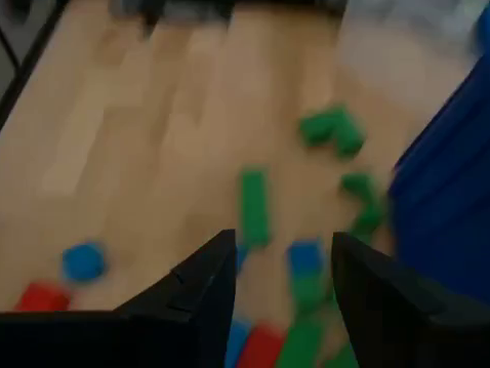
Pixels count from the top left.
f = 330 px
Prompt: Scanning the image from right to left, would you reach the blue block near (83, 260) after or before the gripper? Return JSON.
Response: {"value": "after"}

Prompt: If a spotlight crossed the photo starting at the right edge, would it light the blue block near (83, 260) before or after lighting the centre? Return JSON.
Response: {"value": "after"}

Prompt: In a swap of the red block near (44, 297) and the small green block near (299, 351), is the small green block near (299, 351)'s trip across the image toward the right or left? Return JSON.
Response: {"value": "left"}

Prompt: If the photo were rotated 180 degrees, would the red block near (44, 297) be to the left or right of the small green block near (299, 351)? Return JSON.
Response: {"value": "right"}

